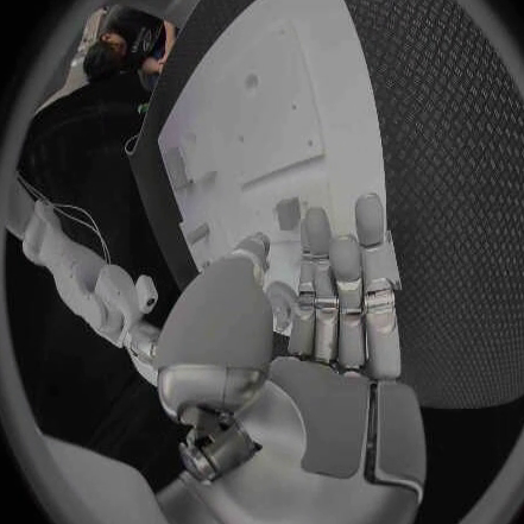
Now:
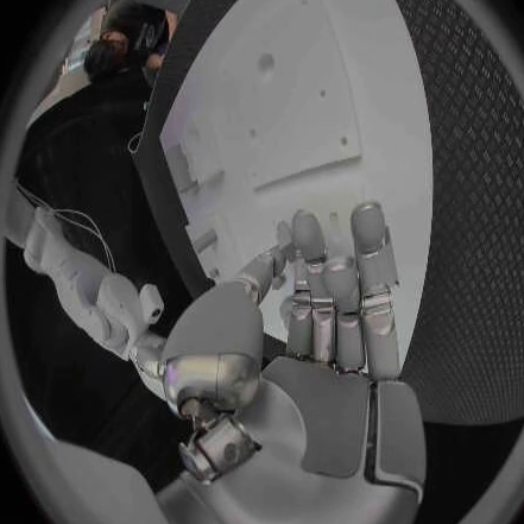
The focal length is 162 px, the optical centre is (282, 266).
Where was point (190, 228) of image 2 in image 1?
[184, 224]
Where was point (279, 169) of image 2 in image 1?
[261, 168]
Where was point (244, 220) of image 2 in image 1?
[232, 214]
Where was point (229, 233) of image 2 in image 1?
[220, 226]
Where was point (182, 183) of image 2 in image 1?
[178, 182]
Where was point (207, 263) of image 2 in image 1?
[198, 254]
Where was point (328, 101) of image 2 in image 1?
[297, 113]
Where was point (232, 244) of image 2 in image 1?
[222, 236]
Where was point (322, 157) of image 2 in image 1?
[294, 158]
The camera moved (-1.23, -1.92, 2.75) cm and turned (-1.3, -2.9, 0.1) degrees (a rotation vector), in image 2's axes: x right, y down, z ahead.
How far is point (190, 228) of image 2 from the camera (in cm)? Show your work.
In image 1: (184, 224)
Lens distortion: too large to triangulate
Estimated depth ≈ 30.9 cm
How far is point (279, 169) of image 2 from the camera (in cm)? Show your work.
In image 1: (261, 168)
Lens distortion: too large to triangulate
Estimated depth ≈ 13.4 cm
